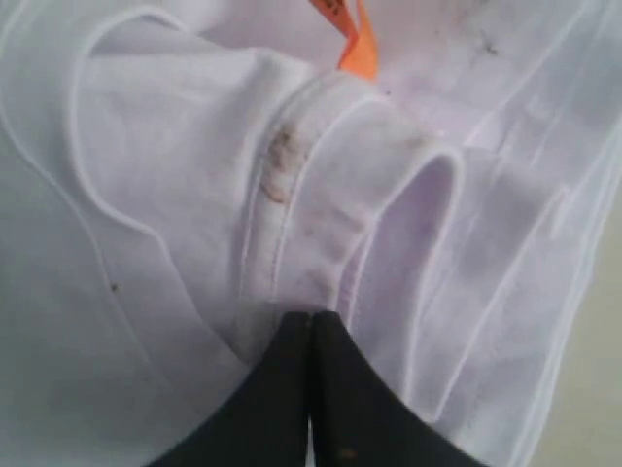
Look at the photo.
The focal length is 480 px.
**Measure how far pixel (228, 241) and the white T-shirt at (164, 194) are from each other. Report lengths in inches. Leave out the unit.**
0.7

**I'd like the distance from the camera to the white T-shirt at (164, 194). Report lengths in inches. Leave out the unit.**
4.1

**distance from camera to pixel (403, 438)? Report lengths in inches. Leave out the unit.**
2.6

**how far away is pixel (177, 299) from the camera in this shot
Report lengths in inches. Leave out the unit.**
4.2

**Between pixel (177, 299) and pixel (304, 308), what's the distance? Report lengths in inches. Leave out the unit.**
1.1

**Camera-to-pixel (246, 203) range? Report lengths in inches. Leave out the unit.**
4.2

